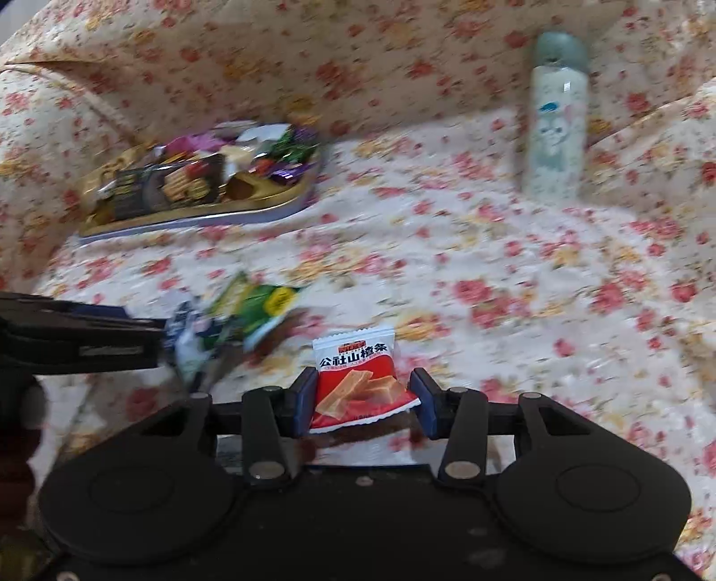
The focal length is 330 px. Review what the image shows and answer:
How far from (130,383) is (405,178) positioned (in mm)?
322

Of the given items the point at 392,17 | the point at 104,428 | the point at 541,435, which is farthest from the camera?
the point at 392,17

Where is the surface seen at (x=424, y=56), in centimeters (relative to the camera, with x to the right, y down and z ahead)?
(6.4, -26.6, 30.4)

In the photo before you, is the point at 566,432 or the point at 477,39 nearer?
the point at 566,432

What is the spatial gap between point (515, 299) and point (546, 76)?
0.240 metres

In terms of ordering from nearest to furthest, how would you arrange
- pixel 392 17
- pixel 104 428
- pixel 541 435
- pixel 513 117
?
pixel 541 435 → pixel 104 428 → pixel 392 17 → pixel 513 117

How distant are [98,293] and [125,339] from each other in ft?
0.625

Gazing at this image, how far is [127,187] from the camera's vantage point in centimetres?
27.0

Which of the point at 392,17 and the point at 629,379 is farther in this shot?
the point at 392,17

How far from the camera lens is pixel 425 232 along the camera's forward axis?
26.7 centimetres

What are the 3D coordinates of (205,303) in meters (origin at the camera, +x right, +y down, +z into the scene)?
(-0.120, 0.008, 0.228)

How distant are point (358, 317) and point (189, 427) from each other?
5.95 inches

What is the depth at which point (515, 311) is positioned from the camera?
20.7 centimetres

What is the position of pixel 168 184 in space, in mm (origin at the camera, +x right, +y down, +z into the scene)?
(-192, -105, 271)

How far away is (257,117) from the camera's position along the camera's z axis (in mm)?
390

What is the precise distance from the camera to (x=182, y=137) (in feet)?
1.129

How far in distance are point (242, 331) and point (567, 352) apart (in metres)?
0.196

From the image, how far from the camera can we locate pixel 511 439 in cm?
13.4

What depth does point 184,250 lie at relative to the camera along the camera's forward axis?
27.1 centimetres

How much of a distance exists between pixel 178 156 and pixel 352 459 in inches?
14.36

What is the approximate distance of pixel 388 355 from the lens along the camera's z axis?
0.496 feet

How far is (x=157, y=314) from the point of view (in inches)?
8.72
